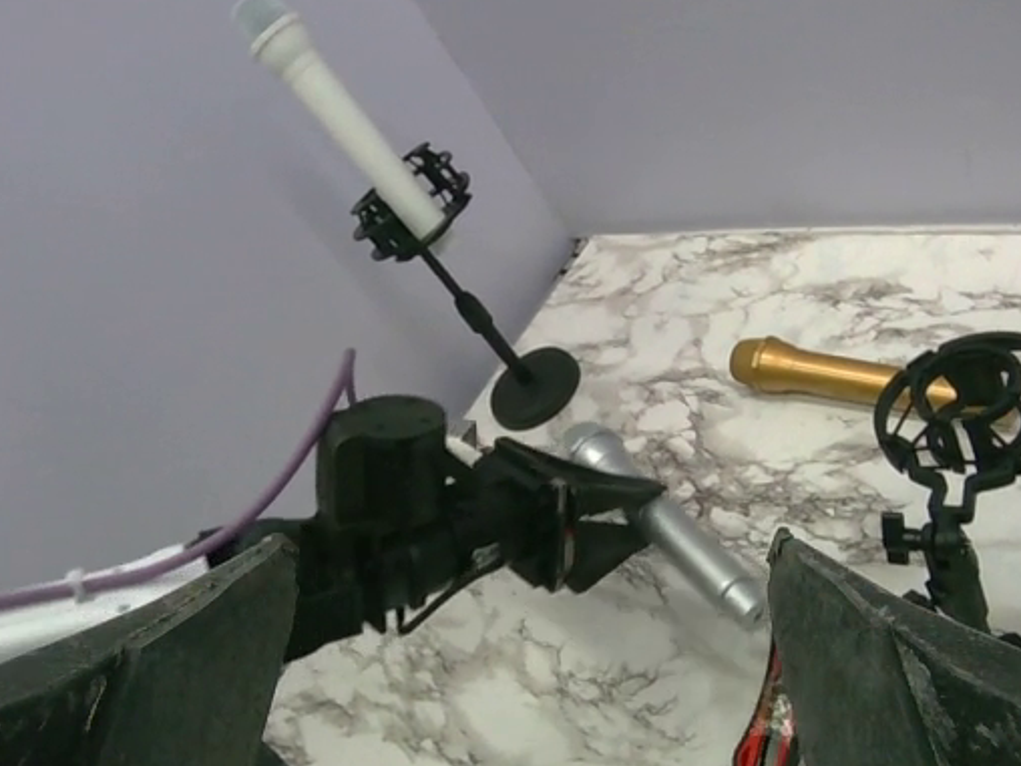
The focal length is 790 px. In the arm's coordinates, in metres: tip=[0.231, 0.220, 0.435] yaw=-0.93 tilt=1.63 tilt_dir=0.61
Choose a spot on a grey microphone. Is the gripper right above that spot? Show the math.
Grey microphone: at (720, 578)
Where the gripper would land: below the image
Offset right in the image ≈ -0.054 m
Offset up in the image ≈ 0.216 m
Image right, in the arm's axes = (cos(yaw), sin(yaw)) = (cos(-0.93), sin(-0.93)) = (0.598, -0.802)
Image up, in the arm's axes = (-sin(yaw), cos(yaw)) = (0.802, 0.598)
Move = offset right × image right + offset up × image up = -0.054 × (0.598, -0.802) + 0.216 × (0.802, 0.598) = (0.141, 0.172) m
Target = tip + move = (0.231, 0.220) + (0.141, 0.172) = (0.372, 0.392) m
Distance to move = √(0.141² + 0.172²) = 0.222 m
Lined up (within 0.02 m)? 0.222 ≥ 0.02, so no
